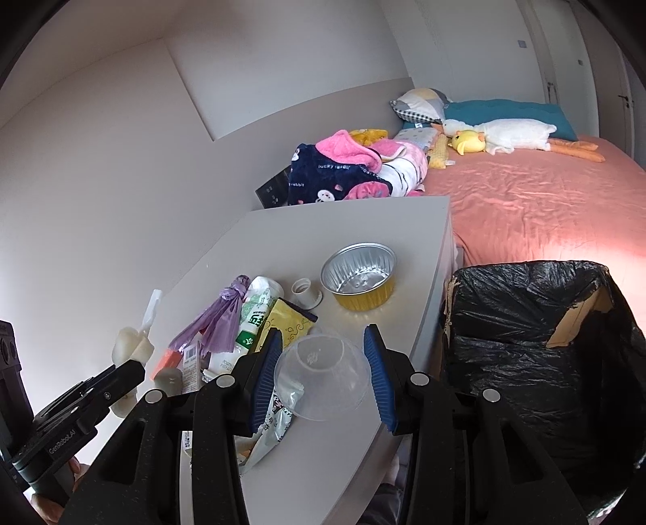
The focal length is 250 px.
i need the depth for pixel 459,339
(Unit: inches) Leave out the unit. 15.8
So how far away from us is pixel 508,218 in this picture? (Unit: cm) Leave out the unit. 64.8
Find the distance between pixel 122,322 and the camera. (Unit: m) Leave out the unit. 0.376
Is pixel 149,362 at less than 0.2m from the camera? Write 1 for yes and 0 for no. 0
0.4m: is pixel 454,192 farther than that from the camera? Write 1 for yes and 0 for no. 1
